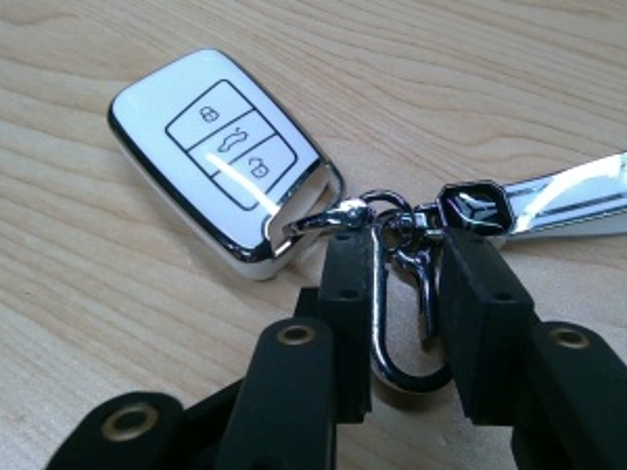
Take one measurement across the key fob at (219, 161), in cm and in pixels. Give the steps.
Physical size ≈ 3.7 cm
Edges: (173, 206), (278, 107)
Size in the image = √((278 - 173)² + (206 - 107)²) = 144 px
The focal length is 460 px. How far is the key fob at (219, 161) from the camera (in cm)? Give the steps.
Distance from the camera = focal length · physical size / size in the image = 460 · 3.7 / 144 = 11.8 cm
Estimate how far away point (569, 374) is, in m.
0.060
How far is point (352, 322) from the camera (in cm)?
7.2
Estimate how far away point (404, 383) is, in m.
0.098
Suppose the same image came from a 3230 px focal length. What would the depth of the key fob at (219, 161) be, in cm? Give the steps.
Distance from the camera = focal length · physical size / size in the image = 3230 · 3.7 / 144 = 83.0 cm
